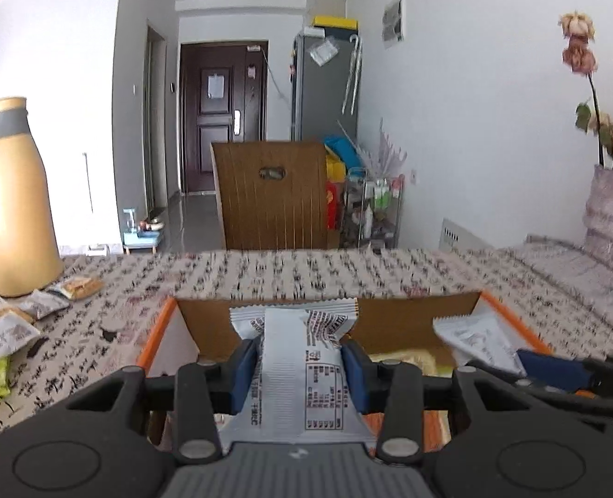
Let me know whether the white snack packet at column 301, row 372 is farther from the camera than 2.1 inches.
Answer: yep
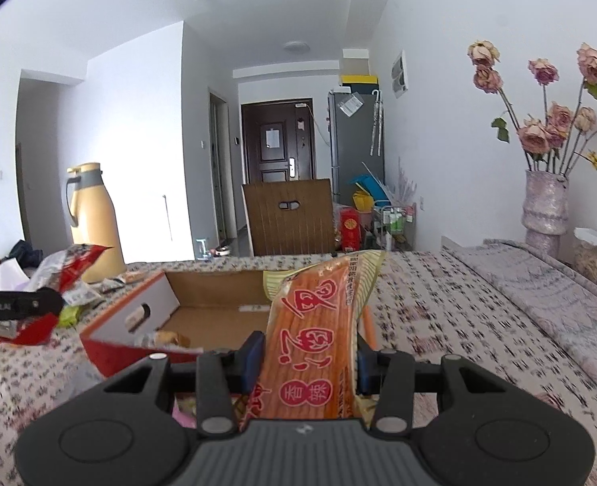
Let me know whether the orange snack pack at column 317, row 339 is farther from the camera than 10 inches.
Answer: nope
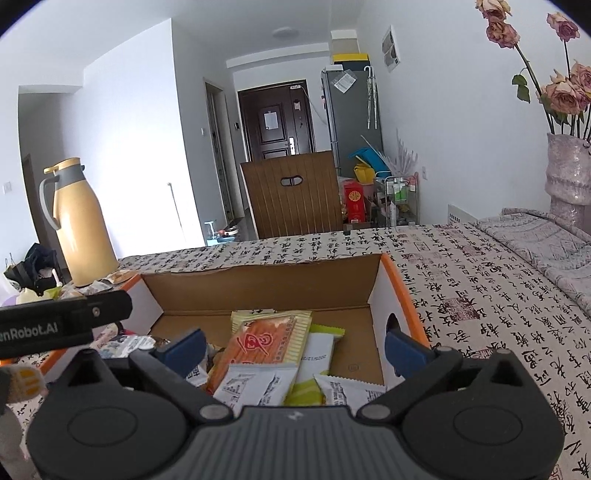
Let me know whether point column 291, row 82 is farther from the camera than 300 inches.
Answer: nope
